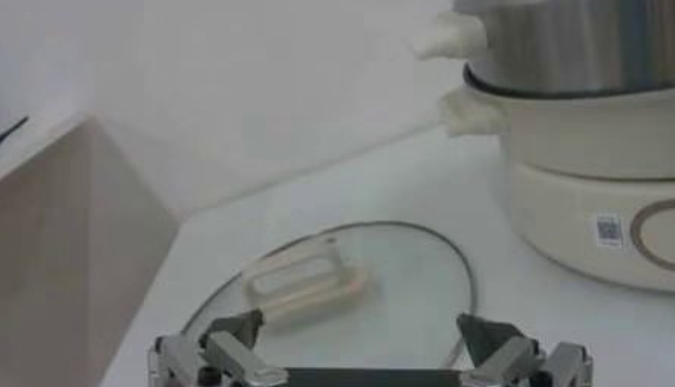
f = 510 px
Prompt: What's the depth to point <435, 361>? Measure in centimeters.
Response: It's about 35.5 cm away.

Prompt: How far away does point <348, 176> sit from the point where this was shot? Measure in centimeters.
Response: It's roughly 67.7 cm from the lens.

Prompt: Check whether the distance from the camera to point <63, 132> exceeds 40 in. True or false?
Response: false

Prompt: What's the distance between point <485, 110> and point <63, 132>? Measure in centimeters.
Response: 56.4 cm

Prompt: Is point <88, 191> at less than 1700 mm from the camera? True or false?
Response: true

